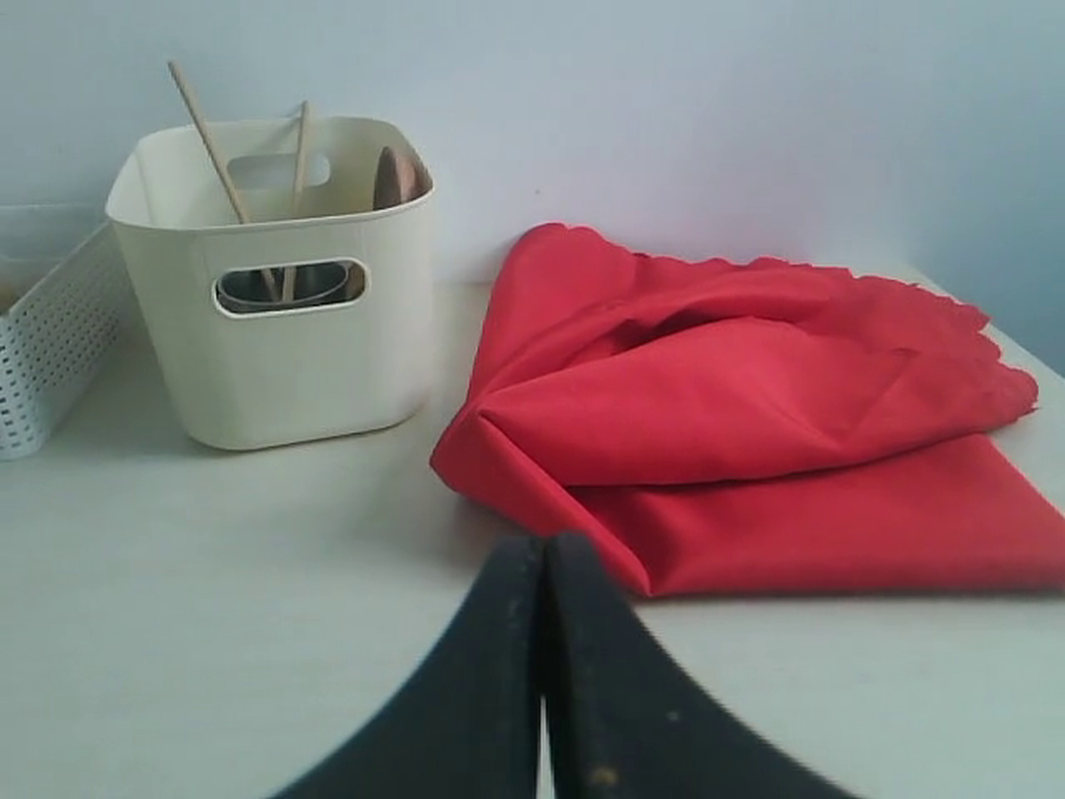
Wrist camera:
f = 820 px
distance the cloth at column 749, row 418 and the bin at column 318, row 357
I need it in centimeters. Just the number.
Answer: 24.2
